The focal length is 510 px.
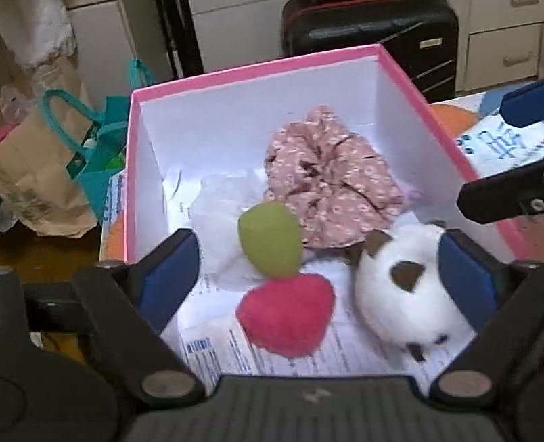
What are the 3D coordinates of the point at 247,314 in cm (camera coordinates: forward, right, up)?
(32.1, -1.6, -6.0)

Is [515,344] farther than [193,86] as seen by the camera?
No

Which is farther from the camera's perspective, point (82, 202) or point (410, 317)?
point (82, 202)

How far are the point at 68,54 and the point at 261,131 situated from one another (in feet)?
3.037

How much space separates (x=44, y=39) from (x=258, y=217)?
966 mm

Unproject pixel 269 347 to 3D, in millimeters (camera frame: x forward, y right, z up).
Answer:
(317, -2, -81)

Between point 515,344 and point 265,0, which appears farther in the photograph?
point 265,0

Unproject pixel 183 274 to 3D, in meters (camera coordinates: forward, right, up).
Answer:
(0.144, -0.025, -0.016)

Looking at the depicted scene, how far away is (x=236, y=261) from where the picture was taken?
340mm

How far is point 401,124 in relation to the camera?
372 millimetres

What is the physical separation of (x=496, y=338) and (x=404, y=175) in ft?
1.095

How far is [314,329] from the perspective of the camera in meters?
0.314

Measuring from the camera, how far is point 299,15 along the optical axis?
932 mm

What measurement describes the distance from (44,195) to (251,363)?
849 mm

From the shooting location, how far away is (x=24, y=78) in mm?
1026

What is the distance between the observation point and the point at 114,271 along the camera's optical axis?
0.374 ft

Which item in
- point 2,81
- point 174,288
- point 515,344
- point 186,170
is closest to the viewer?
point 515,344

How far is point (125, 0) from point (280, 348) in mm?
1063

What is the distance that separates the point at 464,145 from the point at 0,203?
41.51 inches

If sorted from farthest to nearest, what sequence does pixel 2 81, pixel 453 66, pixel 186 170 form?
pixel 2 81 → pixel 453 66 → pixel 186 170

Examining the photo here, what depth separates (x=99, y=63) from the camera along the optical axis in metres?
1.209

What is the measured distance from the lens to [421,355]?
0.270 meters

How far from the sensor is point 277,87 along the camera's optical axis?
38.9 cm
